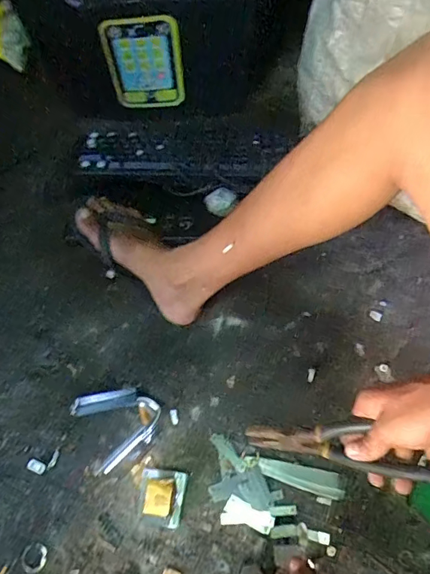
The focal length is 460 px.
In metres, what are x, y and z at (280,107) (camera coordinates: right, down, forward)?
(0.140, -0.382, 0.977)

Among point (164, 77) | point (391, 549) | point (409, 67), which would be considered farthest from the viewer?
point (164, 77)

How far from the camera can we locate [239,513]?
610 millimetres

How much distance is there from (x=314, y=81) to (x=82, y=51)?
0.416 metres

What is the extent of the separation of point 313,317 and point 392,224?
216mm

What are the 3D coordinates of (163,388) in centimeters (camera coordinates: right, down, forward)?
(-7.6, 15.0, 68.1)

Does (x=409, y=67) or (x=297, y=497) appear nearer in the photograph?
(x=409, y=67)

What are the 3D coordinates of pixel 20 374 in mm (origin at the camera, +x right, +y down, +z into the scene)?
(-299, 134, 703)

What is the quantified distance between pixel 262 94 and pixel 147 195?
0.382 m

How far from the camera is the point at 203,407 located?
67.1cm

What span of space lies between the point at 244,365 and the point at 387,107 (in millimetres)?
417

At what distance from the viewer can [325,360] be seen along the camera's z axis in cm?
69.8

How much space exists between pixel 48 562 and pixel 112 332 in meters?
0.312

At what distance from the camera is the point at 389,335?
2.328 feet

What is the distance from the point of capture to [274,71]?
96.1 cm

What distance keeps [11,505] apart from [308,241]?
20.75 inches

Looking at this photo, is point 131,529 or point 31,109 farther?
point 31,109

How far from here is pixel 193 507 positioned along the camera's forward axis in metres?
0.612

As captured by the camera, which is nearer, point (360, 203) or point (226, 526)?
point (360, 203)

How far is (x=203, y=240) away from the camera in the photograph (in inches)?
23.61

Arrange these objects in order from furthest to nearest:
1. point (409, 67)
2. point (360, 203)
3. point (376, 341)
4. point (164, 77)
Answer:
point (164, 77) > point (376, 341) > point (360, 203) > point (409, 67)

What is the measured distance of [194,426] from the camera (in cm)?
66.0

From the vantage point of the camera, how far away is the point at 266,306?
73.6 centimetres
